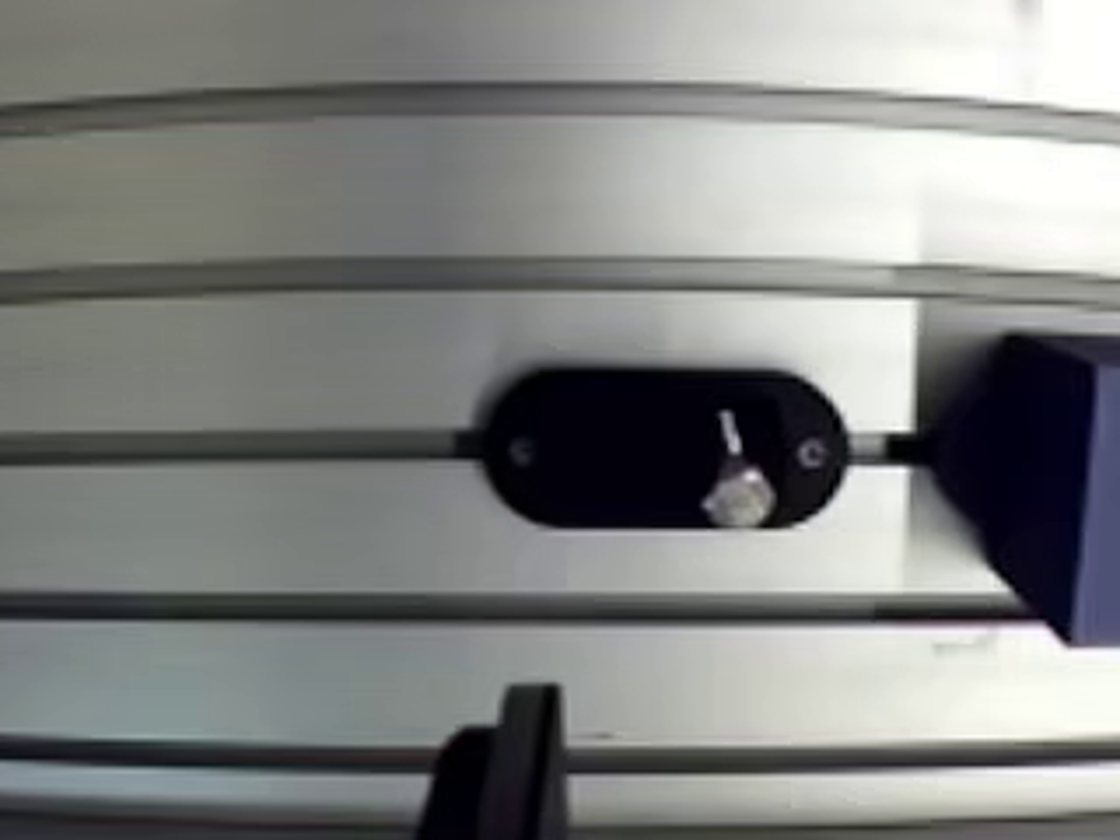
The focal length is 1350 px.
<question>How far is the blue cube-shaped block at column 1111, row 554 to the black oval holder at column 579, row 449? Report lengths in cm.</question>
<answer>14.7 centimeters</answer>
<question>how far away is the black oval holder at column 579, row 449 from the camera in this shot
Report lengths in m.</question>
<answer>0.373 meters</answer>
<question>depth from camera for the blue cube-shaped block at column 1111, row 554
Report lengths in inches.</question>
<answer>13.2 inches</answer>
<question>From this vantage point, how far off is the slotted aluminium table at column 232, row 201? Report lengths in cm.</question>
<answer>36.2 centimeters</answer>
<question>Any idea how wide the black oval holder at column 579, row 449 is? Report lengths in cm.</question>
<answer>4.4 centimeters</answer>
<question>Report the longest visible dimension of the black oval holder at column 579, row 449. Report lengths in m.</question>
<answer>0.108 meters</answer>
